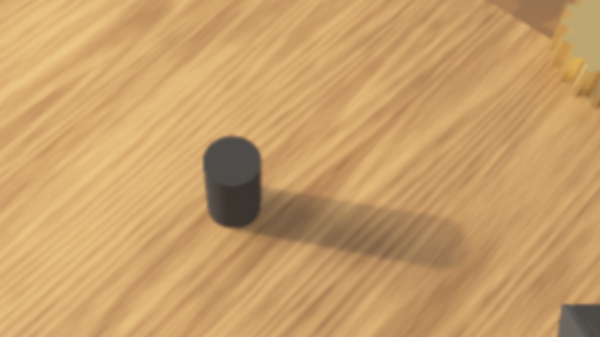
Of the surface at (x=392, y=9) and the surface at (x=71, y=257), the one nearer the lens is the surface at (x=71, y=257).
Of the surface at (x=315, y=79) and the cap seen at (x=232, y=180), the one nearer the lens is the cap seen at (x=232, y=180).
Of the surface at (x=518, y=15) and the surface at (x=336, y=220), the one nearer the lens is the surface at (x=336, y=220).
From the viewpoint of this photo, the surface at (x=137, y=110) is 27.5 cm away.
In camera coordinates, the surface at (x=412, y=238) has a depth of 25.5 cm.
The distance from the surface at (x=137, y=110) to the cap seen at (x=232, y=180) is 6.1 cm.
